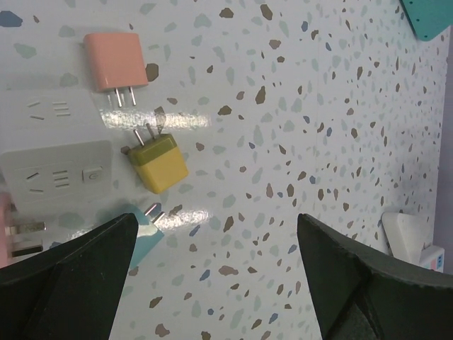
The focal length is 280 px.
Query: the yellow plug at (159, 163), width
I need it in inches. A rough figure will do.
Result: Roughly 2 in
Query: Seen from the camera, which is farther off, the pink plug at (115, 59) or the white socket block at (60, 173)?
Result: The pink plug
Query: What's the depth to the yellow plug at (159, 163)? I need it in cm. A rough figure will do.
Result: Roughly 25 cm
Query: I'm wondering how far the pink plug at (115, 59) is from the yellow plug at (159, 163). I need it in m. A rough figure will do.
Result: Roughly 0.09 m
